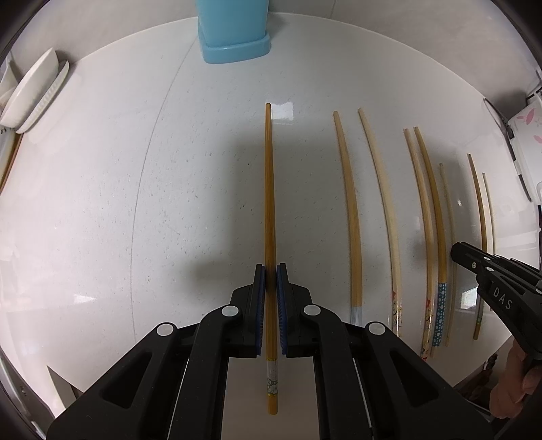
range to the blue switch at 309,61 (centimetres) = Blue switch not visible
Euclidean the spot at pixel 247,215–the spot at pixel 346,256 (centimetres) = 7.7
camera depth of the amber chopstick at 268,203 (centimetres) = 14.6
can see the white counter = Yes
